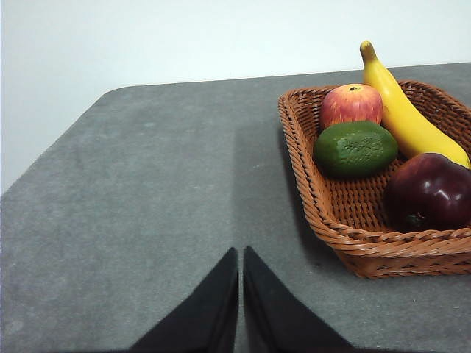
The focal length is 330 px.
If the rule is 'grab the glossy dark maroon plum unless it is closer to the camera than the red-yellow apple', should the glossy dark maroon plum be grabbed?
No
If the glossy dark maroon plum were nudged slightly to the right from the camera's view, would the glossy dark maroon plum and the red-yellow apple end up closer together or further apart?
Further apart
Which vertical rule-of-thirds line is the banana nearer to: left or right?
Right
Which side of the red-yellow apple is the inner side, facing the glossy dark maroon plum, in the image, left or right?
Right
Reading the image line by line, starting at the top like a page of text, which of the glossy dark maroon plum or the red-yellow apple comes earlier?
The red-yellow apple
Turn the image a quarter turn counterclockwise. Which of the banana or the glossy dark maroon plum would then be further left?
The banana
